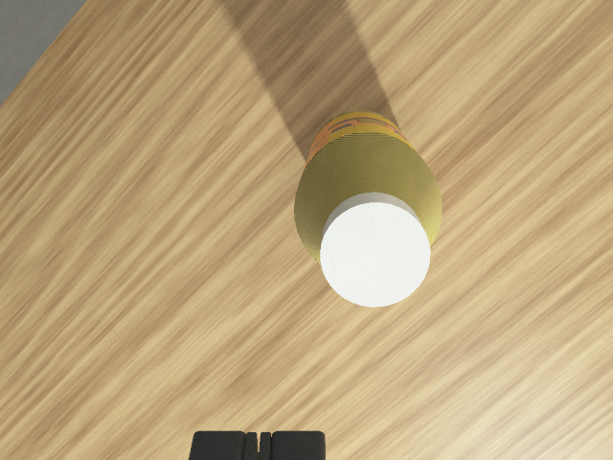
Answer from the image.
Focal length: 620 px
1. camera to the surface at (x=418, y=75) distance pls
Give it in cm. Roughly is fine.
31
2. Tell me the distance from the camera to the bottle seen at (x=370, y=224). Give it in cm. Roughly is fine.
17
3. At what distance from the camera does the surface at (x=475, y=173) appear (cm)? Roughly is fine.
33
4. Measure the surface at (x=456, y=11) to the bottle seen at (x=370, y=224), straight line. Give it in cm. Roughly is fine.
19
